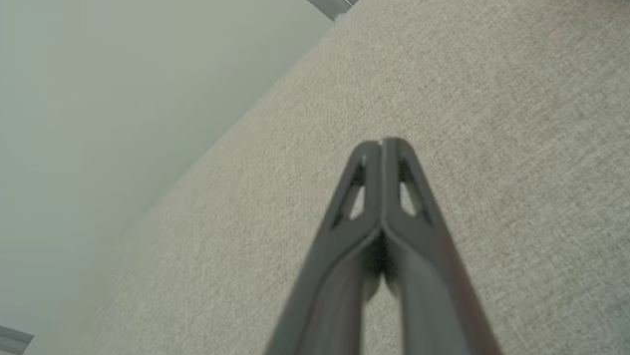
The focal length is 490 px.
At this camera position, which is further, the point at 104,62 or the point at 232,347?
the point at 104,62

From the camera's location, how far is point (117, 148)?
81.5cm

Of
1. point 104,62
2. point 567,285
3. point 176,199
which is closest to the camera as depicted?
point 567,285

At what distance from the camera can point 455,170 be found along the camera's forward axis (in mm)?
205

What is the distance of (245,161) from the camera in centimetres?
37.8

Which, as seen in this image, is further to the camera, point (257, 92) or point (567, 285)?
point (257, 92)

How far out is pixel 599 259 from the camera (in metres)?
0.15

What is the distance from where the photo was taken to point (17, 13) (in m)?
0.66

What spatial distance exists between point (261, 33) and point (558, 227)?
62.0 centimetres

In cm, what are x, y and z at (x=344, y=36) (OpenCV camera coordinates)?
(2.2, -10.5, 36.0)

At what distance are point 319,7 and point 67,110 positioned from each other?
1.341 ft

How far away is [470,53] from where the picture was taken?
9.09 inches

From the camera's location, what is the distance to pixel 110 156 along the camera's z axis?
2.704ft

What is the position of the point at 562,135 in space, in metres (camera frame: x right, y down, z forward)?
(0.091, -0.015, 0.173)

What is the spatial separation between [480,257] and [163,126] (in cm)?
69.7

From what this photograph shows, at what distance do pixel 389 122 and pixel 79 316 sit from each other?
39.7 centimetres

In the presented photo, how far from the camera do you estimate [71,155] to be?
2.673 ft

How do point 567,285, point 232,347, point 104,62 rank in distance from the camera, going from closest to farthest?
point 567,285, point 232,347, point 104,62

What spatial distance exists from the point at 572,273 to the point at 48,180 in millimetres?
861

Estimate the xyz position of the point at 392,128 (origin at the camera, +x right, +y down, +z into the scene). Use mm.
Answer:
(40, -25, 251)

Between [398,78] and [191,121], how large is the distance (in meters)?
0.59

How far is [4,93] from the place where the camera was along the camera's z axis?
733 millimetres
